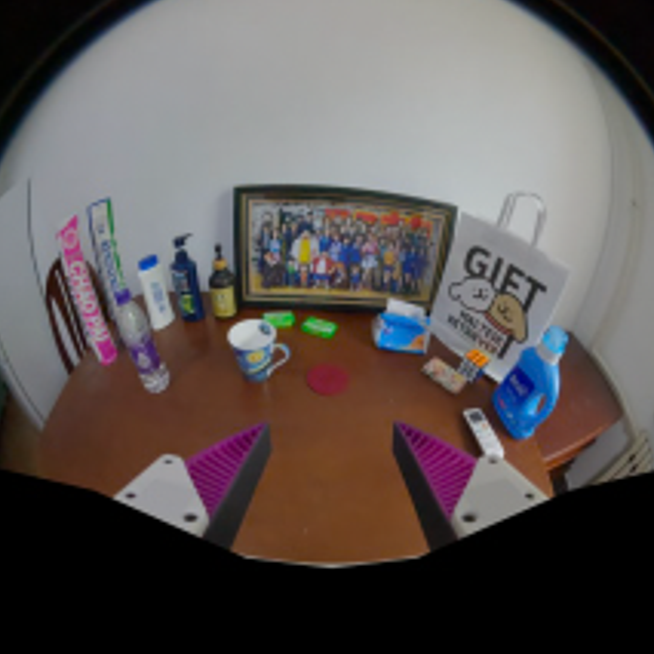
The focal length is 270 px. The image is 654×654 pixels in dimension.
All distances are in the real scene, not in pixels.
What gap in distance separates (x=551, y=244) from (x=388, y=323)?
33.00 inches

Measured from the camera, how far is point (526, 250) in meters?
0.429

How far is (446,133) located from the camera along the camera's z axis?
0.552 metres

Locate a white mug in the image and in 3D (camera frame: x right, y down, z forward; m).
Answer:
(259, 348), at (-0.121, 0.038, 0.468)

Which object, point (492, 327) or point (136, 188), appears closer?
point (492, 327)

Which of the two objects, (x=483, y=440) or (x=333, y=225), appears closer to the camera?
(x=483, y=440)

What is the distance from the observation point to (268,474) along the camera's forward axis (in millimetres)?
383

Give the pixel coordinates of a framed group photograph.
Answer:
[345,250]

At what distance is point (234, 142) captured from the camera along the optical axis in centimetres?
56.0

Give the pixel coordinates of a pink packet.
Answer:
(90,290)

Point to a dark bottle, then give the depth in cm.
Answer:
(222, 284), 63.7 cm

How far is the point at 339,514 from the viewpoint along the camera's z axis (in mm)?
335

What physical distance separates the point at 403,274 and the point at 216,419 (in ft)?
1.989

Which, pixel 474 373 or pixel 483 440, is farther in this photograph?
pixel 474 373

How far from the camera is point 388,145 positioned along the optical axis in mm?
585

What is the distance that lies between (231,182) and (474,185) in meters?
0.711

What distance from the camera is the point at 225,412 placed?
469 mm

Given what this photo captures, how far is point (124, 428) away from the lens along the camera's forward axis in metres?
0.390

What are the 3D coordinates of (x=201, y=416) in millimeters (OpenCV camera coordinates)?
(-242, 171, 455)

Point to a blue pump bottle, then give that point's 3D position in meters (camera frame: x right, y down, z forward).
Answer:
[185, 280], at (-0.358, -0.115, 0.606)

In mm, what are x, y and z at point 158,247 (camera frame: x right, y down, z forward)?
(-546, -254, 710)

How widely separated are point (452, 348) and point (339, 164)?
0.578 meters

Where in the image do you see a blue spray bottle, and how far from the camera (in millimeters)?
(535, 385), 393 millimeters
